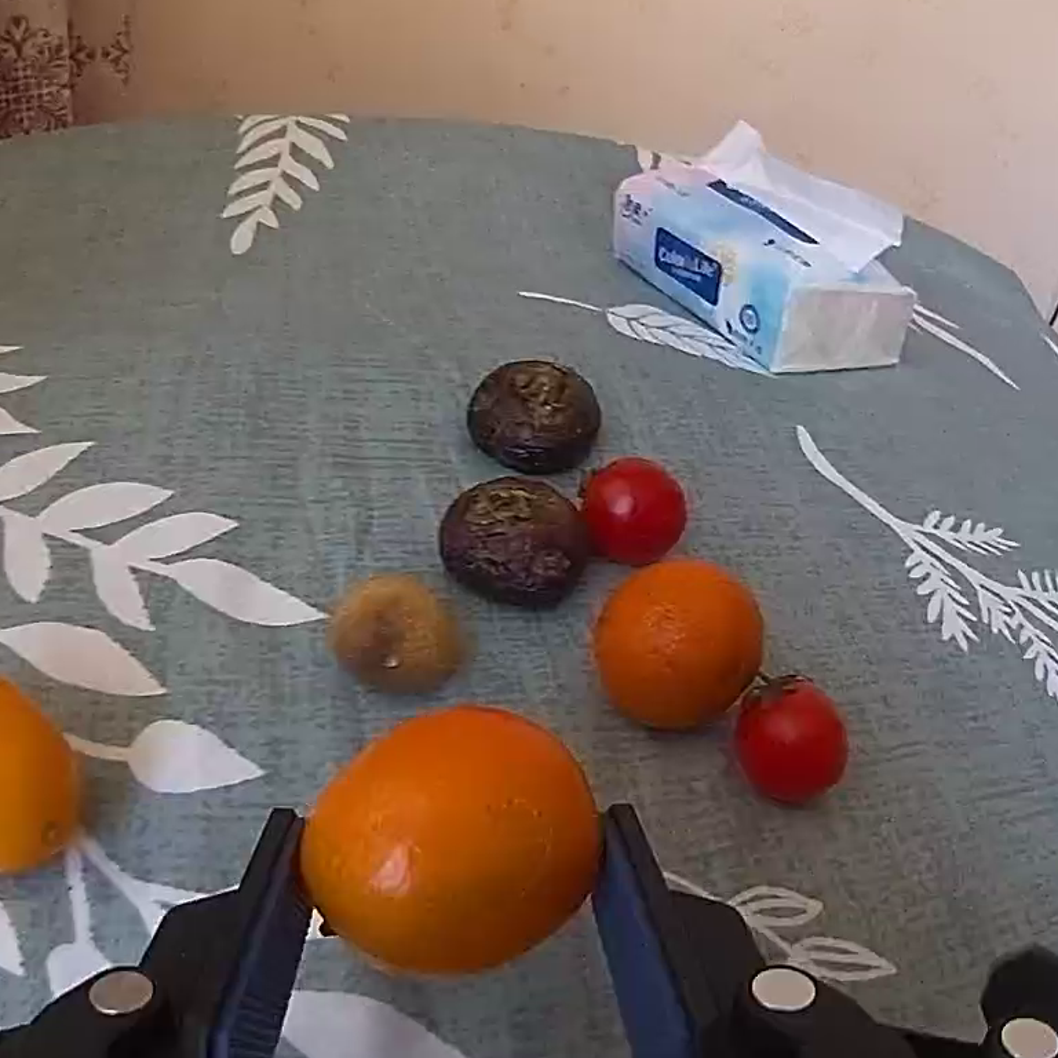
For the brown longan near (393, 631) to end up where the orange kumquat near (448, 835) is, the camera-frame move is 1.2 centimeters right, 2.3 centimeters down and 7.9 centimeters back.
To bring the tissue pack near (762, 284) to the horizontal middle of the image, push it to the left.
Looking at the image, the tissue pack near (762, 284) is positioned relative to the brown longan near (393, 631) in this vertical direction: up.
